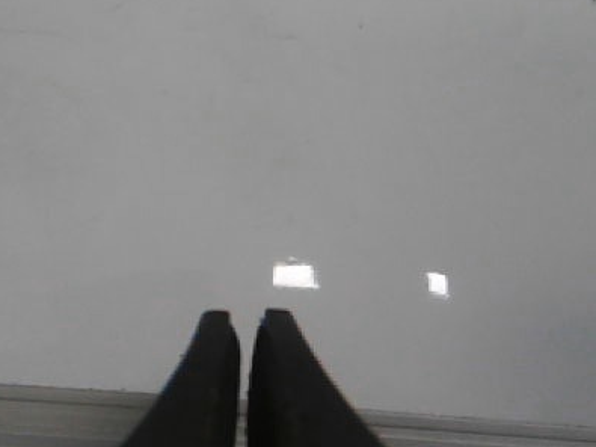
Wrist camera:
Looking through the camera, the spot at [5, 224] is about 15.9 centimeters away.
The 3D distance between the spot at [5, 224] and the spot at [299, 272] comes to 6.5 centimeters.
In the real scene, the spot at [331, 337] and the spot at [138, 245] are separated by 4.7 centimeters, point to point.
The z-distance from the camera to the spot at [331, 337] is 16.7 centimeters.
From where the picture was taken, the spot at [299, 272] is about 16.7 centimeters away.
